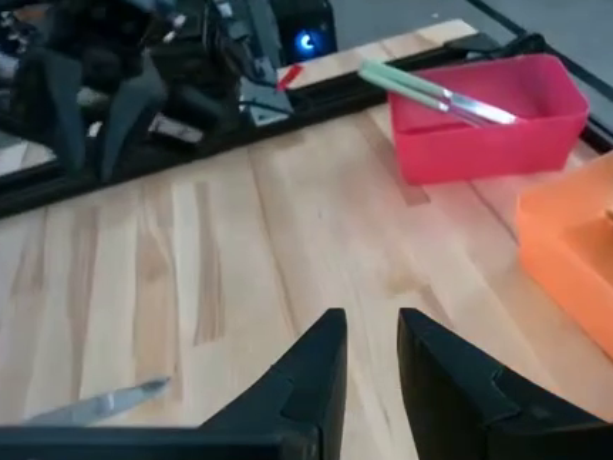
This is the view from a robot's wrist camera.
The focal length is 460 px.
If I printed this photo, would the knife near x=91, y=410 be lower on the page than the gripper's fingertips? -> yes
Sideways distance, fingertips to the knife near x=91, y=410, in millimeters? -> left 205 mm
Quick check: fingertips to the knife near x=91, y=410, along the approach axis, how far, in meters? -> 0.203 m
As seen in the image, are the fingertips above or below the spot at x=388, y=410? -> above
